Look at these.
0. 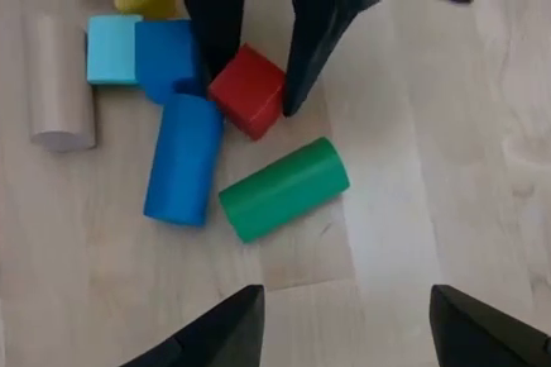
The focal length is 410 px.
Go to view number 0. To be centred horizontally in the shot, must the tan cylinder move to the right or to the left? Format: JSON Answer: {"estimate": "right"}
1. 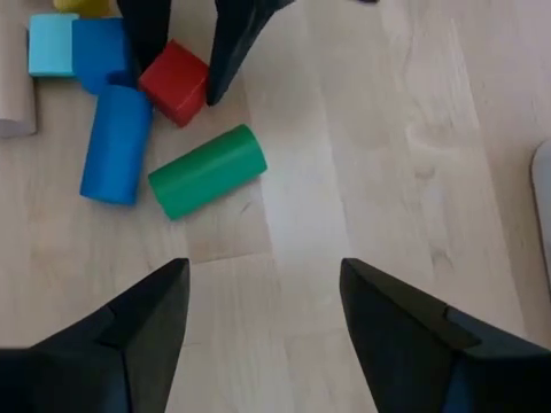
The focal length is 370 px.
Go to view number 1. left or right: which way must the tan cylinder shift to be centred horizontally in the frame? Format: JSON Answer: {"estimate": "right"}
